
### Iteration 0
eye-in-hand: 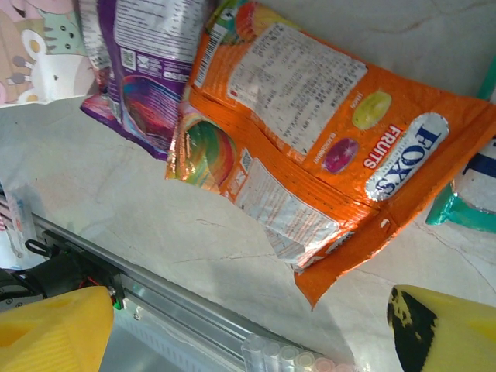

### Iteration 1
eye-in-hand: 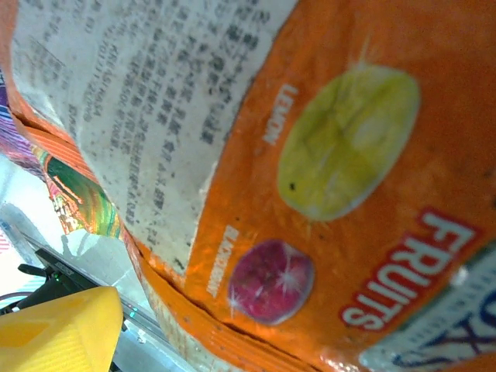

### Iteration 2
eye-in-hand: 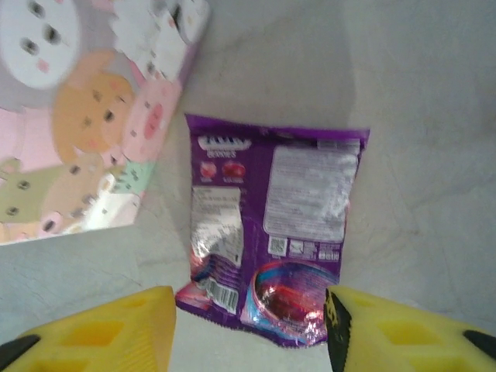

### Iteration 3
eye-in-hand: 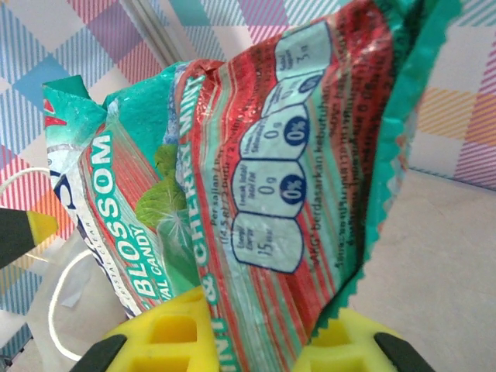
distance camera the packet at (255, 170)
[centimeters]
5.6
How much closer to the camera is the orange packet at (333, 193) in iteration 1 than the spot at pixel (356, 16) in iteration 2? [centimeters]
19.0
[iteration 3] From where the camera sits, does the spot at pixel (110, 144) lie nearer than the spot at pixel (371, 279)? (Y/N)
Y
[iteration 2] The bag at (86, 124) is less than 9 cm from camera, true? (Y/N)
N
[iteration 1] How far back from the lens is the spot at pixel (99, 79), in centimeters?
4.9
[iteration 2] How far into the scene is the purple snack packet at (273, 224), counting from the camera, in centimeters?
20.7
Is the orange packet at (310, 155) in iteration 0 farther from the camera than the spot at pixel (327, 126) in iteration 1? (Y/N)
Y
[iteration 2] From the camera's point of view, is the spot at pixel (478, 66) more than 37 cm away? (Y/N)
N
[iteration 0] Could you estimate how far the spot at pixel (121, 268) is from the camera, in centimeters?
39.9
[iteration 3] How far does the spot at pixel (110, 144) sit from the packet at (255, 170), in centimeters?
5.7
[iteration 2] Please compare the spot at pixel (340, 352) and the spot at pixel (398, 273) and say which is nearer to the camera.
spot at pixel (340, 352)
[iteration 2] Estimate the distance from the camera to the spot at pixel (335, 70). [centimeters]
22.8
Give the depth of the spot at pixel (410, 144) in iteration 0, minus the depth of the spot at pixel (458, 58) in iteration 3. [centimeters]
-23.9
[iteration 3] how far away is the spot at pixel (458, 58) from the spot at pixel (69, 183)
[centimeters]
44.3
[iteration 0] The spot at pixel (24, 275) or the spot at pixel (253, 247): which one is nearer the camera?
spot at pixel (253, 247)
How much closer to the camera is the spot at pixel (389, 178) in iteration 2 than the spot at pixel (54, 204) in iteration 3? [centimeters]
41.9
